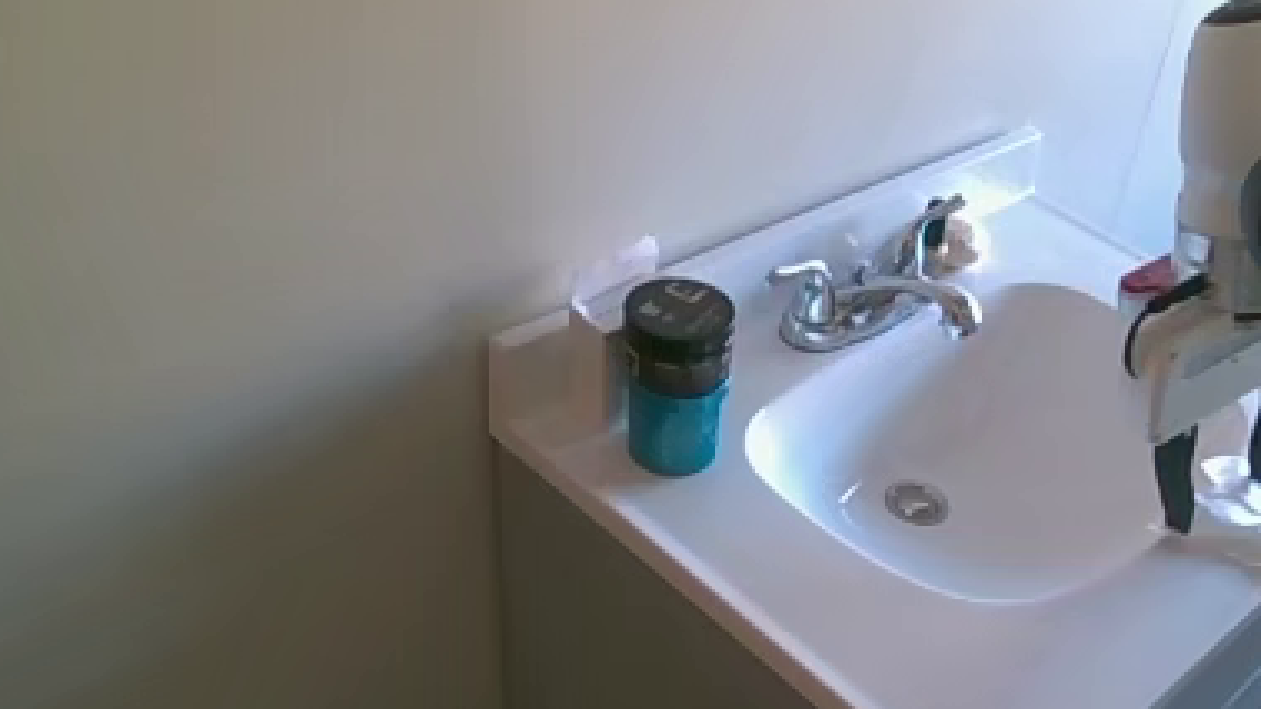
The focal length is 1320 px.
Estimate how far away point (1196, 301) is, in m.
0.820
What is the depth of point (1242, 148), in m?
0.751
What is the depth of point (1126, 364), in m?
0.810
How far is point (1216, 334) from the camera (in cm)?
82.3
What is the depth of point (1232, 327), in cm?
83.0
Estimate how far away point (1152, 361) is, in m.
0.805
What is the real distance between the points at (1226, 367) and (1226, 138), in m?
0.155
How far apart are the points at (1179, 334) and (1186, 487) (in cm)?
12.7
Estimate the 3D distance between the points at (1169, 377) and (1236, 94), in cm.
16.9
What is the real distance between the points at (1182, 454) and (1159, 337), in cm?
9.9
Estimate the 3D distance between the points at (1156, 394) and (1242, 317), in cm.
7.6
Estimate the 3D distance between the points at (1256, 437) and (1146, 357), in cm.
18.3
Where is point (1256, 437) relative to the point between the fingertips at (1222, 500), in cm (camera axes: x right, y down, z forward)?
2.5, -4.5, 0.2
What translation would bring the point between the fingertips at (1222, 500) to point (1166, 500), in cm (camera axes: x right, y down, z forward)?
-4.8, 0.1, -2.9
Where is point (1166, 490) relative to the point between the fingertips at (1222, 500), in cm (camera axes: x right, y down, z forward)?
-5.0, -0.6, -3.6
